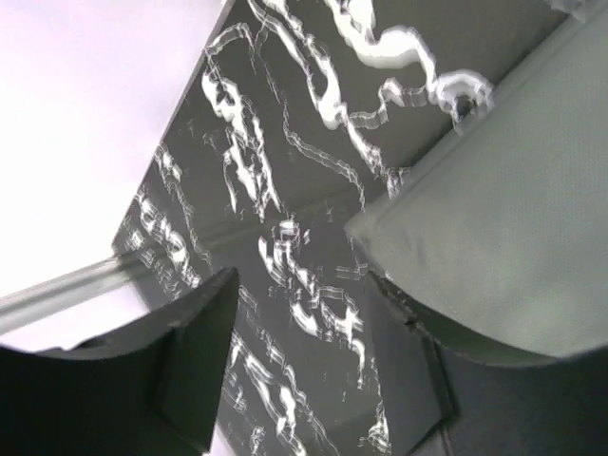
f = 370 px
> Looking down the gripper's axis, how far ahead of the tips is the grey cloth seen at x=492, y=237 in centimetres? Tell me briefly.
3.1 centimeters along the approach axis.
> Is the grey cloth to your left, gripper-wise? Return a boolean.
false
